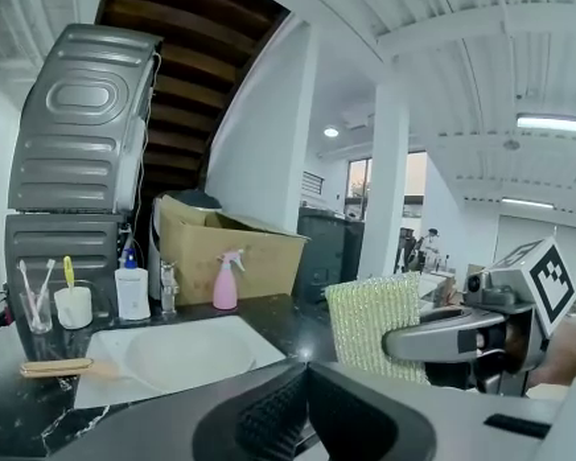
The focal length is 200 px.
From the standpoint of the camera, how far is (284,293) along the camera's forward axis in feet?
2.87

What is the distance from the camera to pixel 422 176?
16.565 feet

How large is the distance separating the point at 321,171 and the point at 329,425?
19.294ft

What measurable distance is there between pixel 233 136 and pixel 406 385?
2225 mm

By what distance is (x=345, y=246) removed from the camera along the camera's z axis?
174.3 cm

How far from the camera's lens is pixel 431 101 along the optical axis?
1.89 metres

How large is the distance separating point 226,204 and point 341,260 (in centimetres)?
117.6

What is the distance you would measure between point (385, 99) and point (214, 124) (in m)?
1.64

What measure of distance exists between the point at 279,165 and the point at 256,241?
2.136 feet

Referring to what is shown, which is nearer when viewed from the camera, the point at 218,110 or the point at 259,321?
the point at 259,321

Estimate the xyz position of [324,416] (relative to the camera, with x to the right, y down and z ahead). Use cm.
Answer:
(1.7, 8.9, 7.0)

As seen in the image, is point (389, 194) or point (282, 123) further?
point (389, 194)

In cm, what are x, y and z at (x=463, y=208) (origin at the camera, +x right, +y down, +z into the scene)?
(491.6, -84.4, 460.8)

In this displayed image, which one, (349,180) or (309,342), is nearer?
(309,342)

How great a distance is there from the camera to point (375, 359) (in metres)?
0.15

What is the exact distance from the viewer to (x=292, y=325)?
22.60 inches

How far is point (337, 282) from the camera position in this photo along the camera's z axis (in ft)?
5.33

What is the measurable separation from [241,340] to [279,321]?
0.509 ft

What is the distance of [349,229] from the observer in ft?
5.70

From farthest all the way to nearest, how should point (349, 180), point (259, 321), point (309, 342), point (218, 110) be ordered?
point (349, 180)
point (218, 110)
point (259, 321)
point (309, 342)

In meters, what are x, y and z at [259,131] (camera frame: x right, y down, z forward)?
(-0.219, -0.765, 1.506)

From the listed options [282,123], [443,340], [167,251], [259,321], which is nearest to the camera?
[443,340]

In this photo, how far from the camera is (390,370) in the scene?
0.467 feet
